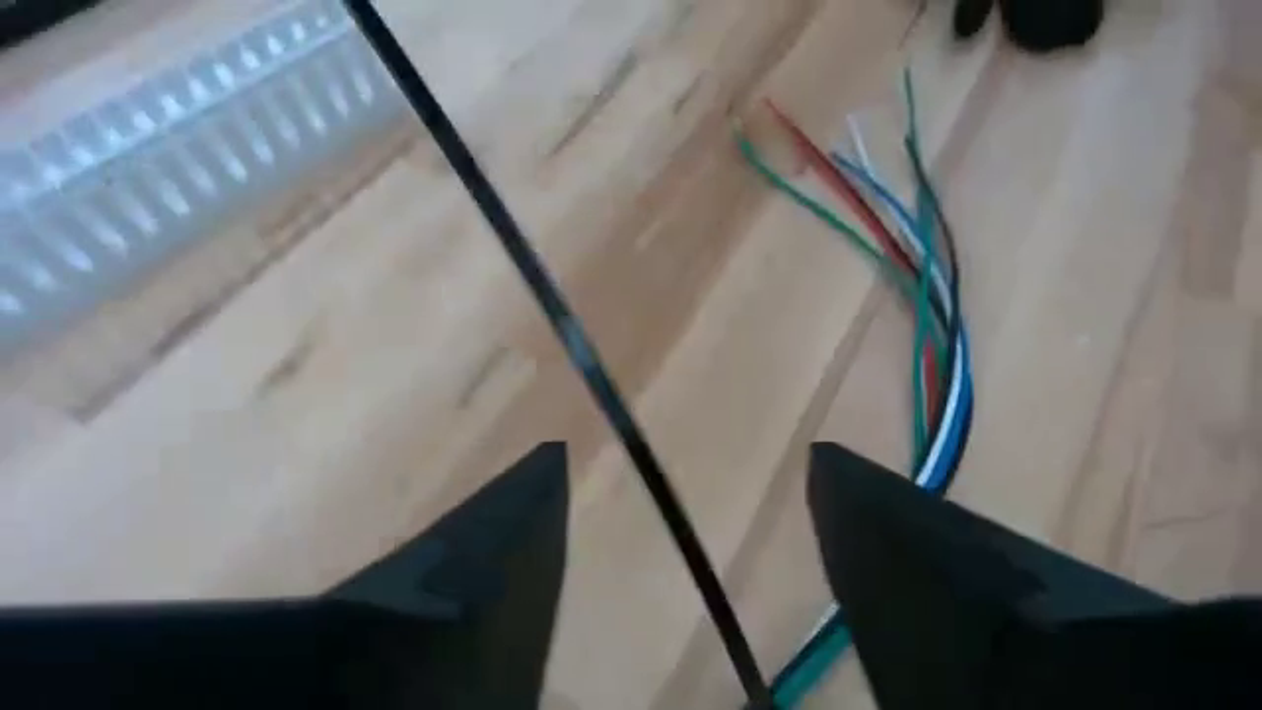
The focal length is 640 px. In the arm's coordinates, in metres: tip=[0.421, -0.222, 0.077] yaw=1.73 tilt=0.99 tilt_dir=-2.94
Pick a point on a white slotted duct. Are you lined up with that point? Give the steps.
White slotted duct: at (125, 186)
Spot straight below the gripper: (692, 609)
Error right in the picture ~ -0.223 m
Error up in the picture ~ 0.162 m
Picture right, in the arm's axes = (cos(yaw), sin(yaw)) = (cos(1.73), sin(1.73)) = (-0.159, 0.987)
Picture up, in the arm's axes = (-sin(yaw), cos(yaw)) = (-0.987, -0.159)
Move = error right * picture right + error up * picture up = -0.223 * (-0.159, 0.987) + 0.162 * (-0.987, -0.159) = (-0.124, -0.246) m
New position = tip + move = (0.421, -0.222) + (-0.124, -0.246) = (0.297, -0.468) m
Distance to move = sqrt((-0.124)**2 + (-0.246)**2) = 0.275 m
Lined up (within 0.02 m)? 0.275 >= 0.02, so no
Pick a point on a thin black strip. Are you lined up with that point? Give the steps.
Thin black strip: at (580, 352)
Spot straight below the gripper: (692, 609)
Error right in the picture ~ -0.036 m
Error up in the picture ~ 0.092 m
Picture right, in the arm's axes = (cos(yaw), sin(yaw)) = (cos(1.73), sin(1.73)) = (-0.159, 0.987)
Picture up, in the arm's axes = (-sin(yaw), cos(yaw)) = (-0.987, -0.159)
Move = error right * picture right + error up * picture up = -0.036 * (-0.159, 0.987) + 0.092 * (-0.987, -0.159) = (-0.085, -0.050) m
New position = tip + move = (0.421, -0.222) + (-0.085, -0.050) = (0.336, -0.272) m
Distance to move = sqrt((-0.085)**2 + (-0.050)**2) = 0.099 m
Lined up (within 0.02 m)? 0.099 >= 0.02, so no
